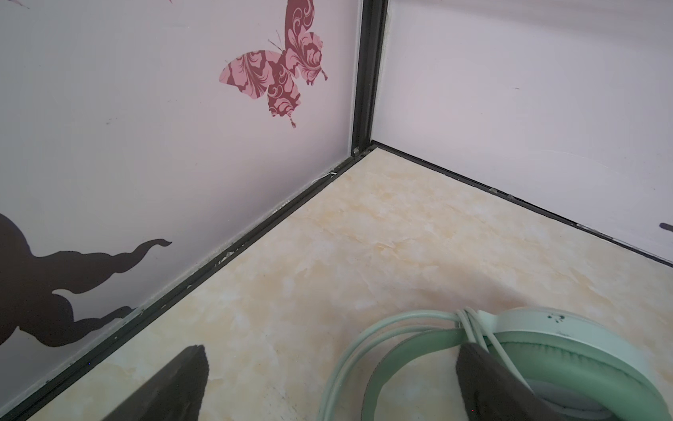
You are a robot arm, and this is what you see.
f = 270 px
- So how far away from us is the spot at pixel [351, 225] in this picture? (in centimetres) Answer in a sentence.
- The depth is 37.4 cm.
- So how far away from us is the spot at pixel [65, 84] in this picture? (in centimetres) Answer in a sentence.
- The depth is 20.0 cm.
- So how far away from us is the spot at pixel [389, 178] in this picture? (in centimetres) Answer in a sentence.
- The depth is 45.6 cm.
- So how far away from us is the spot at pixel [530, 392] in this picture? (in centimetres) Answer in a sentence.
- The depth is 6.8 cm.
